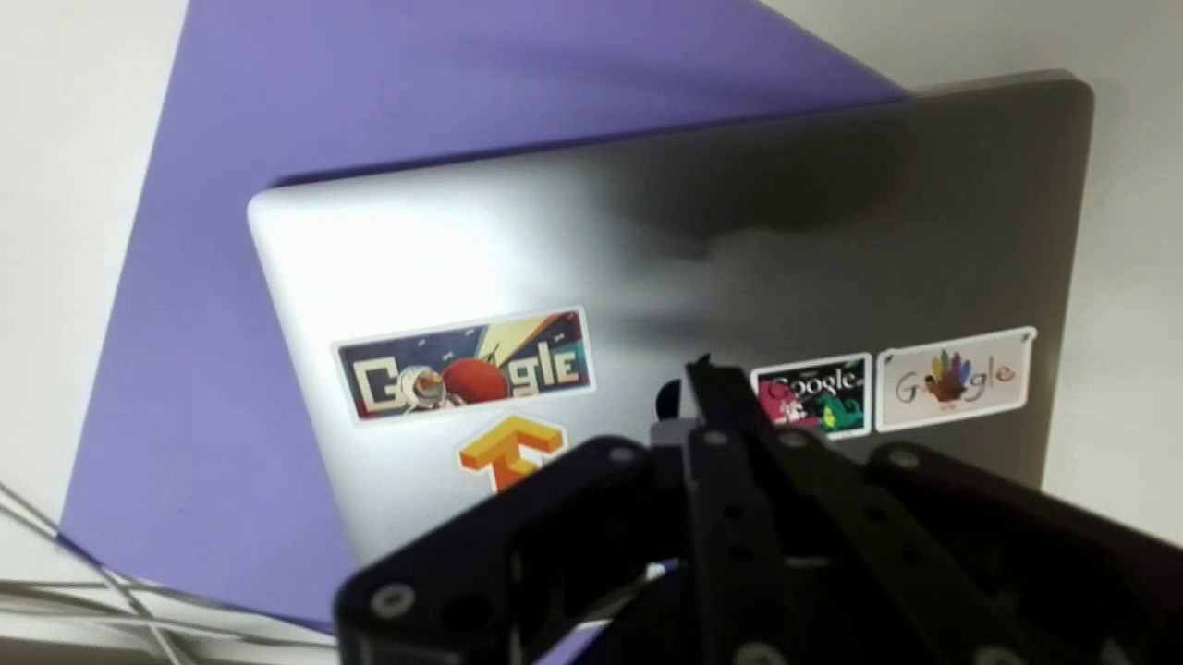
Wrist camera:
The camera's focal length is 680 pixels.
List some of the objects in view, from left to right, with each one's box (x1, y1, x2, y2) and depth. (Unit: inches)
1. purple paper sheet: [63, 0, 903, 622], 11.3 in
2. silver laptop: [249, 77, 1092, 562], 10.3 in

